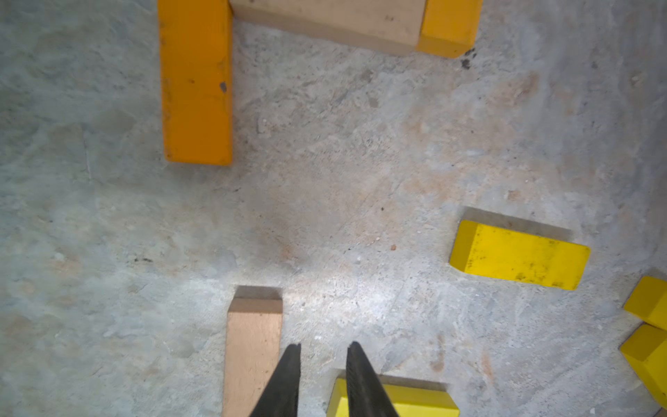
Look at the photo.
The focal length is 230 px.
### how much to nudge the hand left or right for the orange block at pixel (195,23)
Roughly 5.5 cm to the left for the orange block at pixel (195,23).

### Ignoring left-right and up-down, how far ahead of the fingers along the gripper's pointing direction is the orange block at pixel (195,23)?
6.3 cm from the fingertips.

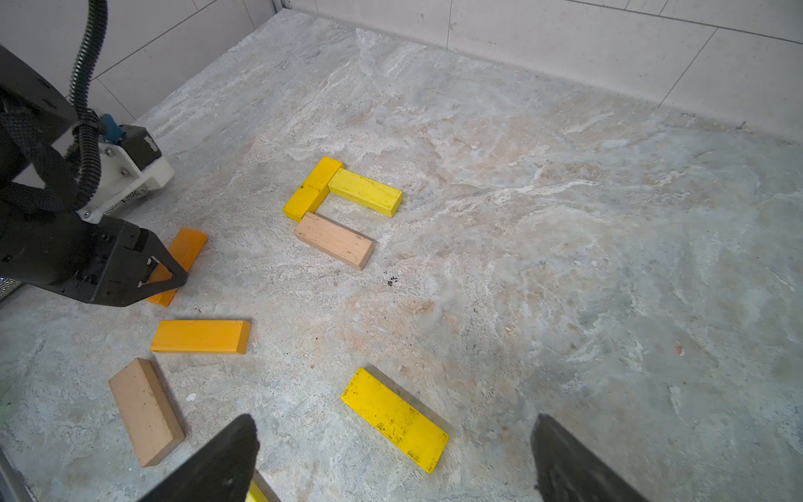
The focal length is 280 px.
### how much to nudge the hand left or right for the yellow block at pixel (419,438)
Roughly 2.3 cm to the right for the yellow block at pixel (419,438).

### Ignoring left-right and up-down, how far ahead of the fingers along the gripper's pointing direction is the yellow side bar at pixel (380,197)?
27.1 cm from the fingertips.

